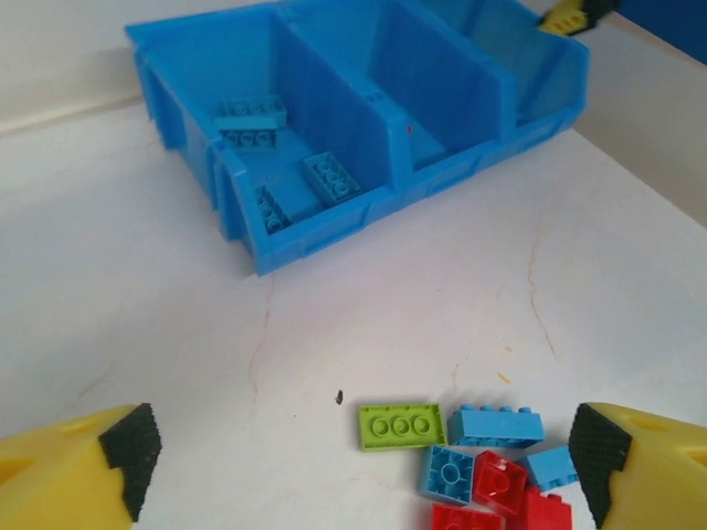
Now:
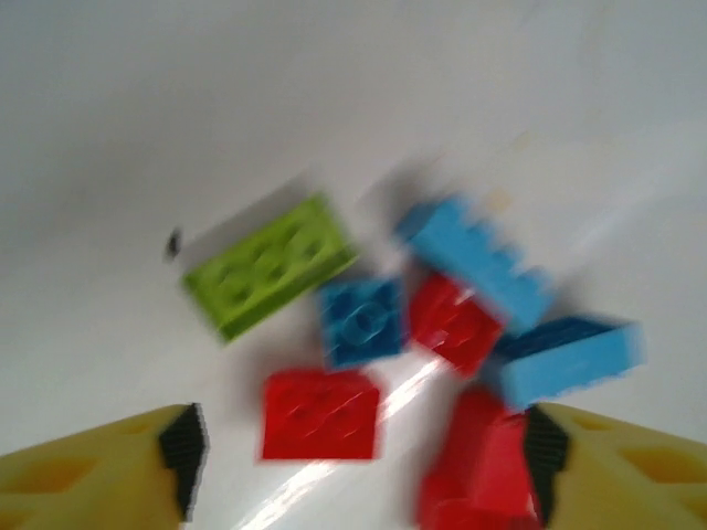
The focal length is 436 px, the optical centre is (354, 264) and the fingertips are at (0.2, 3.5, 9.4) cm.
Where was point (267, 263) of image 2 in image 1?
[399, 424]
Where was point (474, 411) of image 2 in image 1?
[518, 520]
